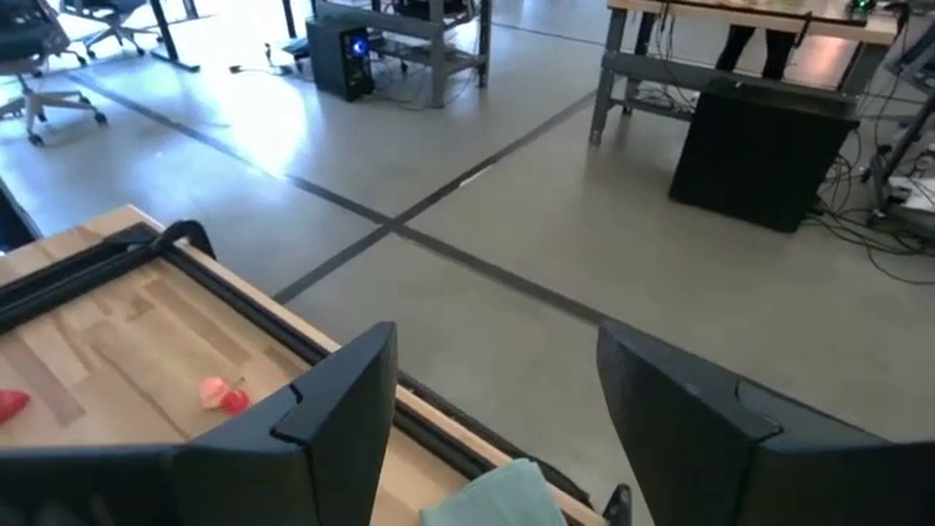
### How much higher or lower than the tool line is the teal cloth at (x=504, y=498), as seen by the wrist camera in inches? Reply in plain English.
In end-effector coordinates, the vertical delta from the gripper's pointing axis to the teal cloth at (x=504, y=498) is 11.4 inches down.

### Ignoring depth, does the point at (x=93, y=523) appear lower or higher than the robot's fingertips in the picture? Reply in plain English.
The point at (x=93, y=523) is lower in the picture.

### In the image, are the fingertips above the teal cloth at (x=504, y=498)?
Yes.

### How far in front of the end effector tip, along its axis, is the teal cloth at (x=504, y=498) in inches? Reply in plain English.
Ignoring sideways offset, the teal cloth at (x=504, y=498) is ahead of the fingertips along the gripper's axis by 8.8 inches.

